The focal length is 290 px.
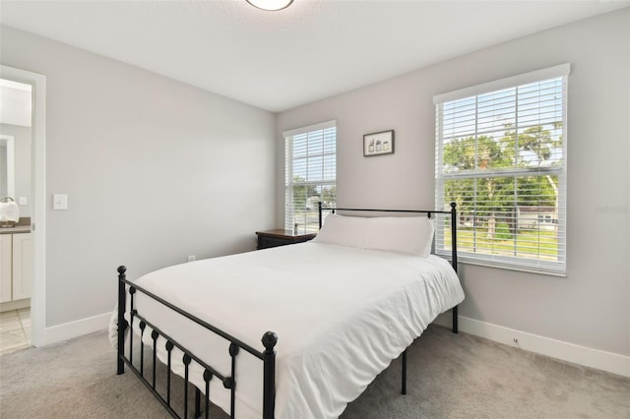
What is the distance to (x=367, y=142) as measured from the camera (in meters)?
3.27

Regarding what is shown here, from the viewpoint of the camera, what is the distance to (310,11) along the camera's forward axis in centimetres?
200

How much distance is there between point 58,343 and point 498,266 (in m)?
3.68

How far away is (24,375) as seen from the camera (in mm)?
1940

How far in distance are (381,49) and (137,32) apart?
6.41 ft

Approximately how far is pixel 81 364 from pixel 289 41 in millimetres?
2864

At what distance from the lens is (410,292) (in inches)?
69.9

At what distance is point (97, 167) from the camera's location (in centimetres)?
262

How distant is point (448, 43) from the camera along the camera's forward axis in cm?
243

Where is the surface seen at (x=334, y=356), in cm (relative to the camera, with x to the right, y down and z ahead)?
(8, 58, 116)

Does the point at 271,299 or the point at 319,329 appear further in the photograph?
the point at 271,299

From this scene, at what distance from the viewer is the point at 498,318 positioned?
247 cm

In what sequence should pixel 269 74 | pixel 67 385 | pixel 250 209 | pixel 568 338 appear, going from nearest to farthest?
pixel 67 385, pixel 568 338, pixel 269 74, pixel 250 209

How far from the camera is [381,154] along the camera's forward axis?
317 cm

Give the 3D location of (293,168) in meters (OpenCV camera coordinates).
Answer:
(-0.30, -0.58, 4.15)

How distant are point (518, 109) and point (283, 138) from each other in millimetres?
2789

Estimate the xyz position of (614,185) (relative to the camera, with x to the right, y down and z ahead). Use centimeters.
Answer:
(205, -17, 201)

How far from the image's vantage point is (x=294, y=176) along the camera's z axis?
13.6 ft

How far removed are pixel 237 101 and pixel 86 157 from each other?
1.82m

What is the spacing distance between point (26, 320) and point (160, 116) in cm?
243

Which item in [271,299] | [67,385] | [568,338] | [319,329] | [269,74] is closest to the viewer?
[319,329]

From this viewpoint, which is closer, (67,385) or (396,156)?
(67,385)

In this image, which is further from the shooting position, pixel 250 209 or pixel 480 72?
pixel 250 209
